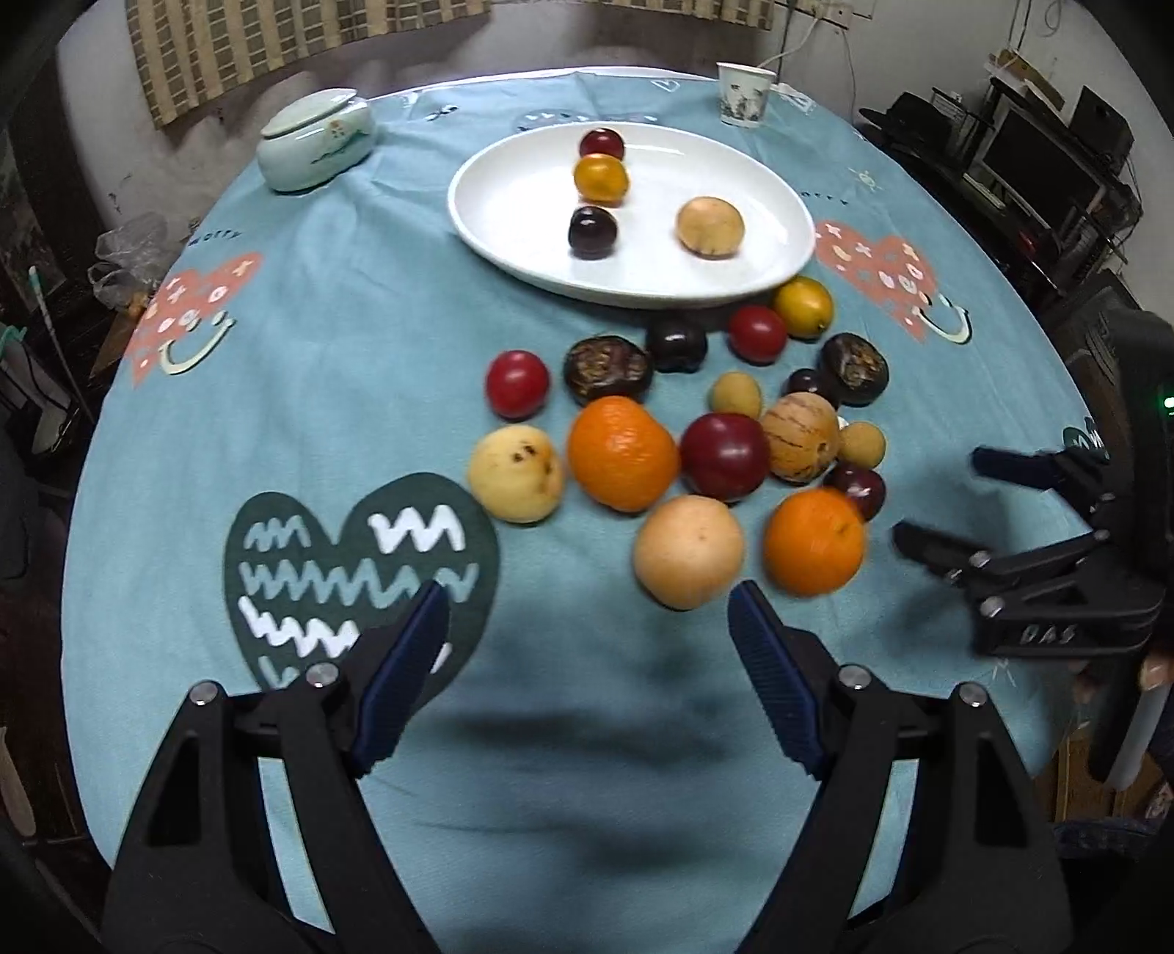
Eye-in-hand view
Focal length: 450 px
If a fog effect that thickens with distance were added to this image, which of the smaller orange at (601,177) or the orange fruit at (621,455) would look more washed out? Answer: The smaller orange
If the two objects were slid sideways until they lined up along the camera's line of sight, which would block the other from view, the orange fruit at (621,455) or the smaller orange at (601,177)? Answer: The orange fruit
